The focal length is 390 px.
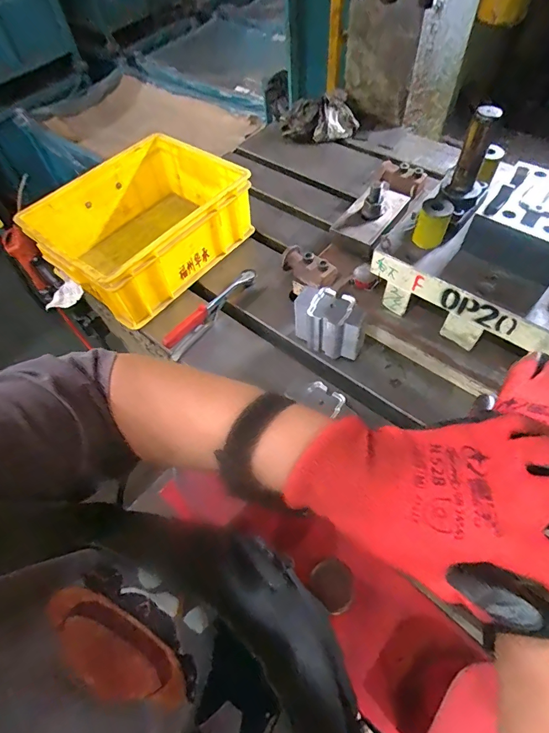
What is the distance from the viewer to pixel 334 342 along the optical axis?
0.589m

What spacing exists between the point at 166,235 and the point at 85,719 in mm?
600

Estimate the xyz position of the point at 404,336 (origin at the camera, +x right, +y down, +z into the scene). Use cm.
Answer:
(20.1, -4.7, 60.3)

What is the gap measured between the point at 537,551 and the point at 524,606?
49 mm

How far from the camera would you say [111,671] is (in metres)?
0.171

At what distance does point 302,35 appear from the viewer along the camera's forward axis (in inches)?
57.95

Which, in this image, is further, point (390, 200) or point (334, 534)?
point (390, 200)

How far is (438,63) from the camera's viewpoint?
40.28 inches

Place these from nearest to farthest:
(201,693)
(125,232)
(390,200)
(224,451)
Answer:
(201,693)
(224,451)
(390,200)
(125,232)

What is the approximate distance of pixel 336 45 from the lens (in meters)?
1.287

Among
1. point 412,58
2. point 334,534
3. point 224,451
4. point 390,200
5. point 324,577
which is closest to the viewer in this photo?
point 224,451

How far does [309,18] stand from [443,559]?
1854mm

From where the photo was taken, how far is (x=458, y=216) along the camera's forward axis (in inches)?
22.38

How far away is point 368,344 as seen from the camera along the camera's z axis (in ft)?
2.021

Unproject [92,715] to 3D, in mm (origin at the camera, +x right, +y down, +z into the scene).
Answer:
(-71, 136, 153)

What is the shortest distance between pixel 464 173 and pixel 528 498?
51.1cm

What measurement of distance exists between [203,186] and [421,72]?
666mm

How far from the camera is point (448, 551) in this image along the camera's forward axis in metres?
0.195

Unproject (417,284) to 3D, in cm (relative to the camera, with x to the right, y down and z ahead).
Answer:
(20.4, -11.8, 55.5)

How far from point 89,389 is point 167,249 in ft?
1.368

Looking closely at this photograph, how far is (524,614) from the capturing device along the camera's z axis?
213 millimetres

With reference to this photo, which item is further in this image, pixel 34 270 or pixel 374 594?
pixel 34 270
